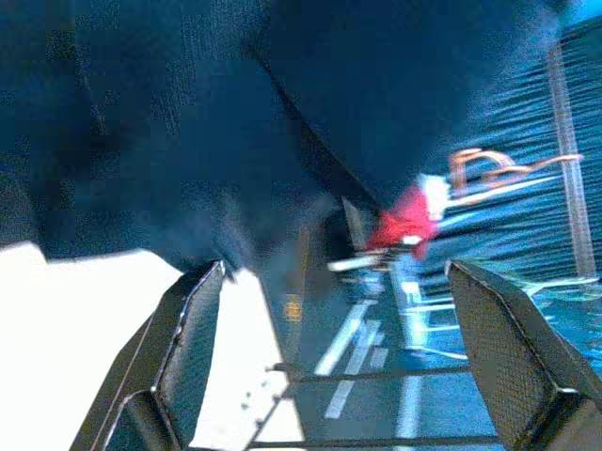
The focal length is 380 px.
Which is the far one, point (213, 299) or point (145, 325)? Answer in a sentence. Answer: Point (213, 299) is further.
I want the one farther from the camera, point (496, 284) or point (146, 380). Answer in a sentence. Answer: It's point (496, 284).
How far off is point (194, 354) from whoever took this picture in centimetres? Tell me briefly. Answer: Approximately 8.4 centimeters.
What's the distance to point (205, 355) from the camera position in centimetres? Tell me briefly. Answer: About 9.2 centimeters.
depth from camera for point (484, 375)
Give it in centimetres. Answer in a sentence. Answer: I'd estimate 9.0 centimeters.
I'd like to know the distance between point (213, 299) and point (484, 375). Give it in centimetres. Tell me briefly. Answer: roughly 6.9 centimeters
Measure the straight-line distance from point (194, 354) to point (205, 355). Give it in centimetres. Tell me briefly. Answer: 0.8 centimeters
